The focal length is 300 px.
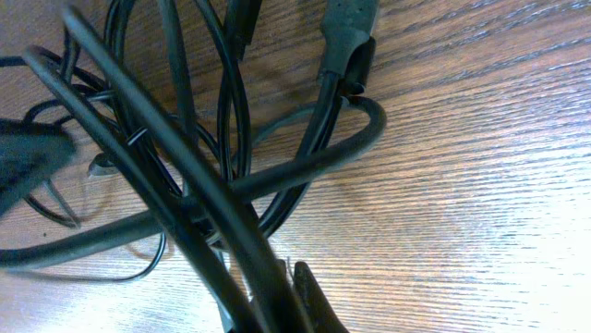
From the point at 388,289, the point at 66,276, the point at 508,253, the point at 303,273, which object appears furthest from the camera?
the point at 66,276

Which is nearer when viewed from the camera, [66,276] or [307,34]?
[307,34]

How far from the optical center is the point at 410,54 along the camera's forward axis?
3.91 inches

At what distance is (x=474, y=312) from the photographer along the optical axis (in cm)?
11.6

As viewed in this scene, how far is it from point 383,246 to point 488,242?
0.04m

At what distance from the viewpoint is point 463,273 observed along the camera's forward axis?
4.45 inches

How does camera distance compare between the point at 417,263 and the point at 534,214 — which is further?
the point at 417,263

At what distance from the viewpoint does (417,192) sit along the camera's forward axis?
0.11 m

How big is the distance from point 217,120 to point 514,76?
10.8 centimetres

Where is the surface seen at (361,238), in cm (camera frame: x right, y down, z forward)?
(2.9, 3.1, 12.6)

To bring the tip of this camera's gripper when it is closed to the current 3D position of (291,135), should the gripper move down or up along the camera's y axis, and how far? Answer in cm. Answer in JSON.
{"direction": "up", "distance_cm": 4.7}

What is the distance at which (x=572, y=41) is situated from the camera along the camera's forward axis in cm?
8.2

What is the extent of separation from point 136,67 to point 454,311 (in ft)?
0.60

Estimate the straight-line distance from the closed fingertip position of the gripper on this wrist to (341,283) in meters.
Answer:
0.05

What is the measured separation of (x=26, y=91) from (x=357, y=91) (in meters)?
0.22

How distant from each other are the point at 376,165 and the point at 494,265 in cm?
5.5

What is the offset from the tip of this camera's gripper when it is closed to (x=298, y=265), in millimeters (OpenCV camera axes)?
(2, -6, -9)

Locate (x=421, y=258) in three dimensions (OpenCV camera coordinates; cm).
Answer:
(5.1, 3.7, 11.8)

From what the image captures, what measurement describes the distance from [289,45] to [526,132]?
8.6 cm

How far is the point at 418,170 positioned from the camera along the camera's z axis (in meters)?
0.11

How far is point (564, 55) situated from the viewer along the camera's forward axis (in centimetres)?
8.4

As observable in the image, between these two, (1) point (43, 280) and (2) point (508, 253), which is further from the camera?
(1) point (43, 280)

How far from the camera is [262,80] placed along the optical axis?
12.4 cm

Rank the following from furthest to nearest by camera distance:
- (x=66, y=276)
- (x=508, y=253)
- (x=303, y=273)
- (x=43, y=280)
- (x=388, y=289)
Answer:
(x=43, y=280), (x=66, y=276), (x=388, y=289), (x=508, y=253), (x=303, y=273)

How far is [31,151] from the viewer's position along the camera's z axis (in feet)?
0.46

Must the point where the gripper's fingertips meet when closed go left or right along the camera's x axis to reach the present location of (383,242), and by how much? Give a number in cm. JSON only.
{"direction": "right", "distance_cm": 3.8}

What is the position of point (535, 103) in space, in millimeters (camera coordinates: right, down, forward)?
(73, -19, 89)
